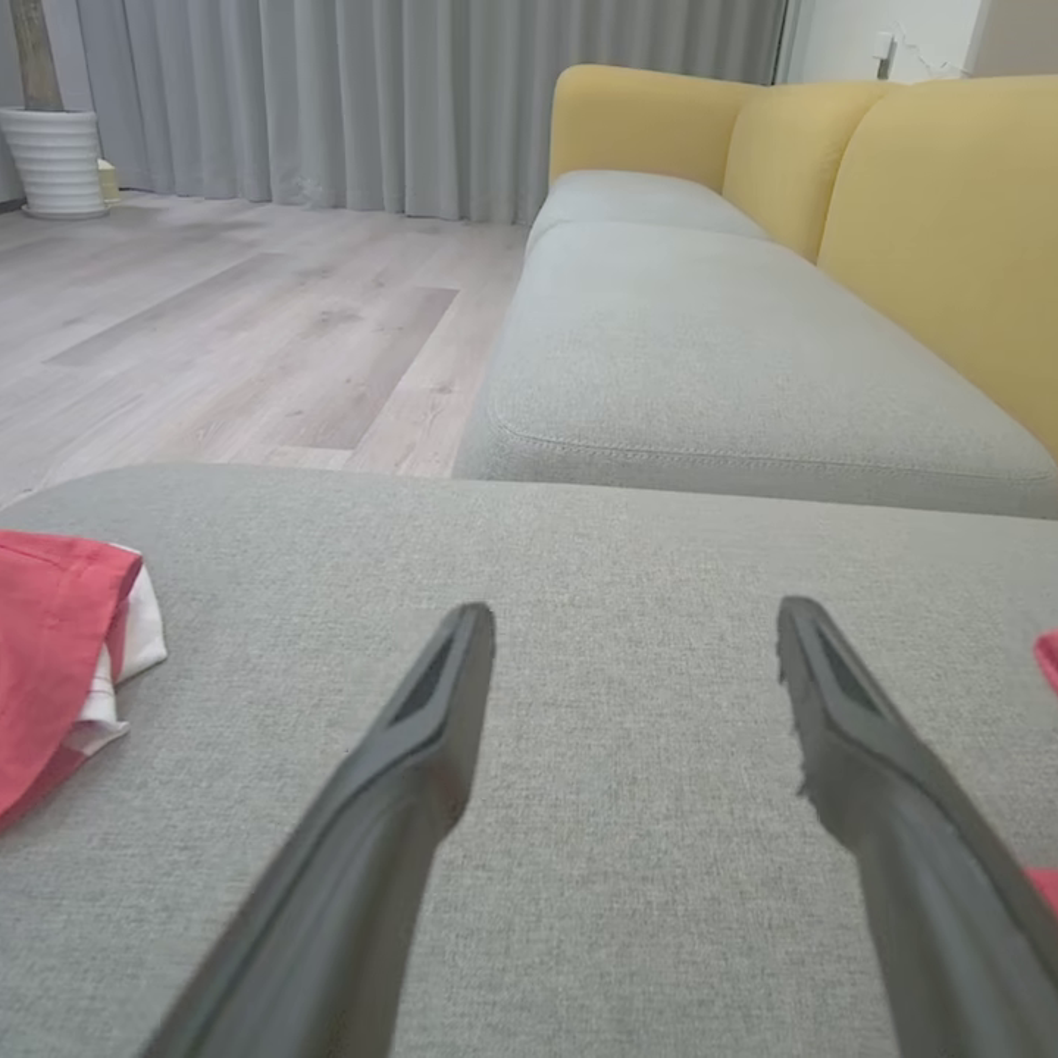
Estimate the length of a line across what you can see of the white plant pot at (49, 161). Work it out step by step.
Physical size ≈ 28.7 cm
Endpoints: (17, 165), (97, 156)
Apparent size = √((97 − 17)² + (165 − 156)²) = 81 px
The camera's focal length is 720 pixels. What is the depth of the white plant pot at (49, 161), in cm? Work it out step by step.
Distance from the camera = focal length × physical size / apparent size = 720 × 28.7 / 81 = 255.1 cm
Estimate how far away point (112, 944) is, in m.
0.18
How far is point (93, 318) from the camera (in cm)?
172.8
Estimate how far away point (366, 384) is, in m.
1.56
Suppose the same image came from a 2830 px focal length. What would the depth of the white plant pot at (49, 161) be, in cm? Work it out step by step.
Distance from the camera = focal length × physical size / apparent size = 2830 × 28.7 / 81 = 1002.7 cm
